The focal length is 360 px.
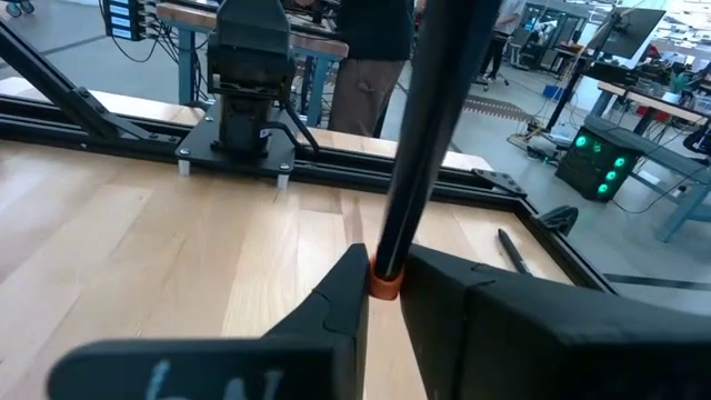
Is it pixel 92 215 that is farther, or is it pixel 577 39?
pixel 577 39

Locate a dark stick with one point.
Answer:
(413,122)

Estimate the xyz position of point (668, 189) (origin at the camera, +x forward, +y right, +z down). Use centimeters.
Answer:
(293.2, 253.4, -6.9)

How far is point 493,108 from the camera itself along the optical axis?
14.779ft

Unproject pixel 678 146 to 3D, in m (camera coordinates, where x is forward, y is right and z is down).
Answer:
(3.013, 2.687, -0.433)

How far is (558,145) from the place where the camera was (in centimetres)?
353.5

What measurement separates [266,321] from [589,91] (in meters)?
4.60

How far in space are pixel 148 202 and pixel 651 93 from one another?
3633mm

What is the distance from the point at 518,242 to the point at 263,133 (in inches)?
12.76

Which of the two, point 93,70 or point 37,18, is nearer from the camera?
point 93,70

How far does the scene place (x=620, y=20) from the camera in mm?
3015

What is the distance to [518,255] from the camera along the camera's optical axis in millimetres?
392

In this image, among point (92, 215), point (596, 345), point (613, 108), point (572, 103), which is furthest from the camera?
point (572, 103)

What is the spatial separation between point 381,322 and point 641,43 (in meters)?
3.67

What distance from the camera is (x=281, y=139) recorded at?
1.531 feet

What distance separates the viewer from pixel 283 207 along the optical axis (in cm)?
38.0

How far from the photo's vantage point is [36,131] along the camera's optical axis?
0.38 meters

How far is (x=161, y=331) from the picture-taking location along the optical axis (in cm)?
22.9
